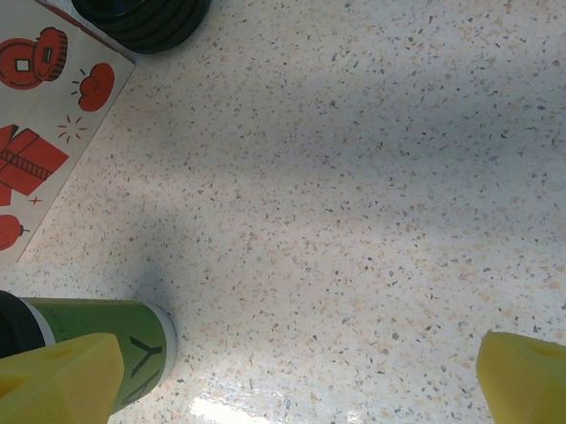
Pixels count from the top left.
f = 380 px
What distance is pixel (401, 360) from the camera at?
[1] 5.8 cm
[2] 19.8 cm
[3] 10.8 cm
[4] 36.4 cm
[2]
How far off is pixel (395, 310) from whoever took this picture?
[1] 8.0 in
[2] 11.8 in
[1]
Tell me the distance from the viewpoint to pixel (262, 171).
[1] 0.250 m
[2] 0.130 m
[1]
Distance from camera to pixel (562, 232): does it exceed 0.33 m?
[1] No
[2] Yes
[1]
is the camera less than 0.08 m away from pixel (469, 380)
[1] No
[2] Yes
[1]
